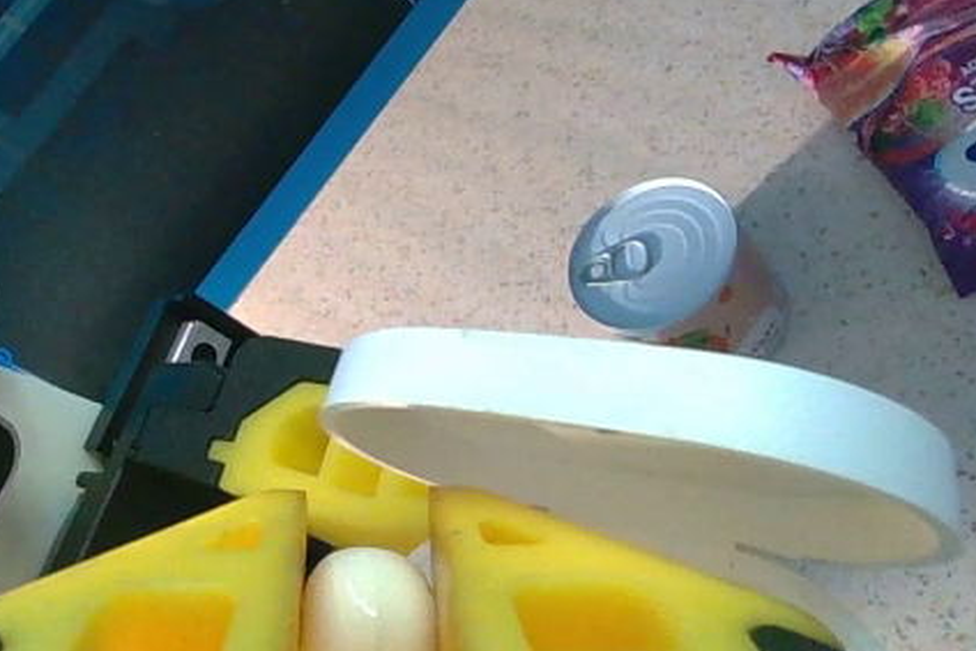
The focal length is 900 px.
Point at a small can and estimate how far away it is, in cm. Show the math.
Position in the image: (666, 270)
Endpoints: (573, 248), (769, 274)
Apparent size = sqrt((769 - 573)**2 + (274 - 248)**2) = 198 px
Physical size ~ 8.1 cm
Distance = focal length * physical size / apparent size = 900 * 8.1 / 198 = 36.8 cm
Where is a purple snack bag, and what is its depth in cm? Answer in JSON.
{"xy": [954, 77], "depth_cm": 36.1}
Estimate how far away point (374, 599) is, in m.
0.083
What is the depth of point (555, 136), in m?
0.553
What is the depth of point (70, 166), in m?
0.664
